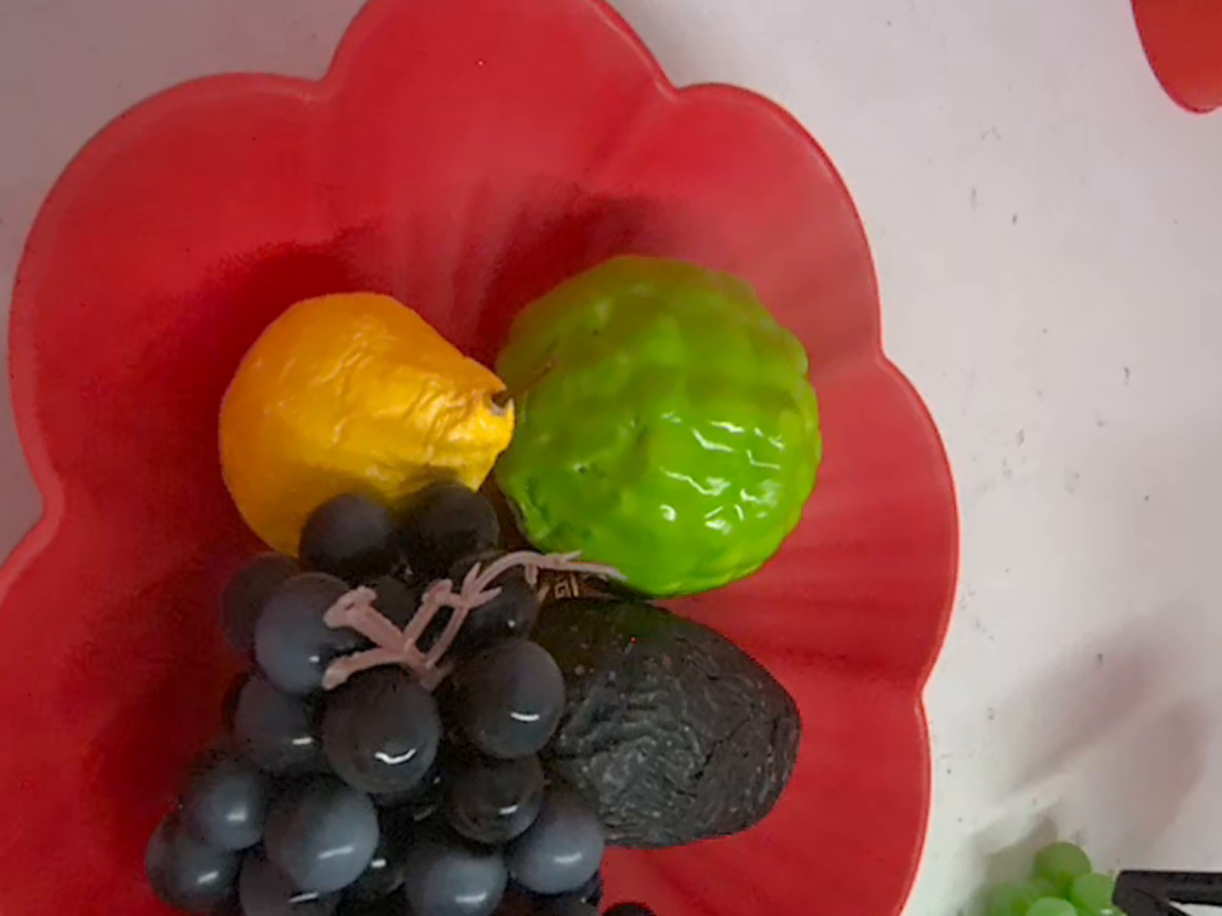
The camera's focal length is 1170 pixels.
**Name the smaller of the two real objects: the small yellow fruit located at [355, 404] or the fruit bowl located at [494, 150].**
The small yellow fruit

**If you use the small yellow fruit located at [355, 404] as a reference, is the bumpy lime-green ball on the left or the right in the photo?**
Right

**Tell me the move, in the camera's own directions (left/right, up/down, forward/back), that brings the fruit bowl located at [494, 150] to where the small yellow fruit located at [355, 404] is. In m, please. Roughly is fine.**
Left: 0.02 m, down: 0.06 m, back: 0.05 m

**which way does the bumpy lime-green ball move in the image to get to the fruit bowl located at [494, 150], up or down?**
Up

